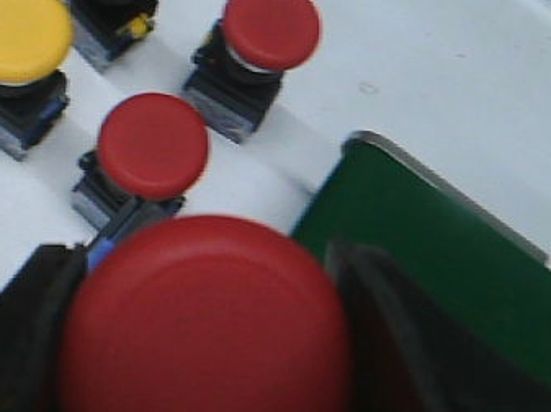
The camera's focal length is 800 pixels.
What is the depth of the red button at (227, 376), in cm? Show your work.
Physical size ≈ 3.7 cm
Opposite edges: (59, 376), (349, 376)
Size in the image = 349 − 59 = 290 px
Depth = focal length × physical size / size in the image = 800 × 3.7 / 290 = 10.2 cm
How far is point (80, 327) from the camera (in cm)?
10.2
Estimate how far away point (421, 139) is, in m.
0.376
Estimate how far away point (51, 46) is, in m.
0.271
